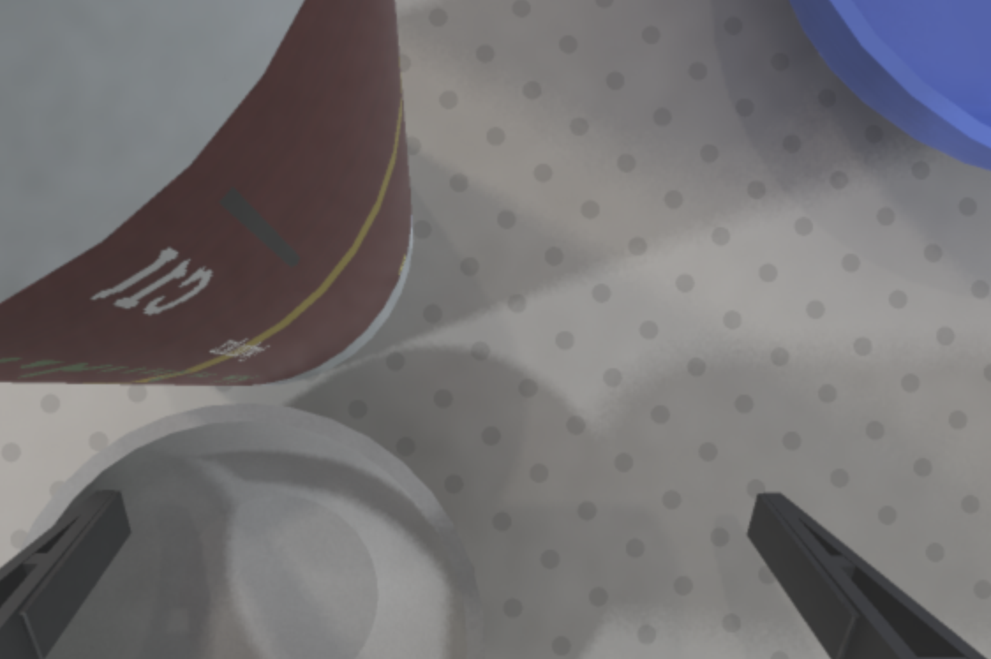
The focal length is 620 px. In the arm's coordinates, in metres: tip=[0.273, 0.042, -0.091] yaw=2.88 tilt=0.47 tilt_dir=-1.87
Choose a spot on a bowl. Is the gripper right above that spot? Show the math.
Bowl: pixel (258, 619)
Where the gripper would land: (438, 509)
Error right in the image ≈ -0.036 m
Error up in the image ≈ -0.026 m
Image right, in the arm's axes = (cos(yaw), sin(yaw)) = (cos(2.88), sin(2.88)) = (-0.966, 0.259)
Image up, in the arm's axes = (-sin(yaw), cos(yaw)) = (-0.259, -0.966)
Move = error right * image right + error up * image up = -0.036 * (-0.966, 0.259) + (-0.026) * (-0.259, -0.966) = (0.042, 0.016) m
Goal = tip + move = (0.273, 0.042) + (0.042, 0.016) = (0.315, 0.058) m
Length of the move = sqrt(0.042^2 + 0.016^2) = 0.045 m
Lined up (within 0.02 m)? 0.045 >= 0.02, so no
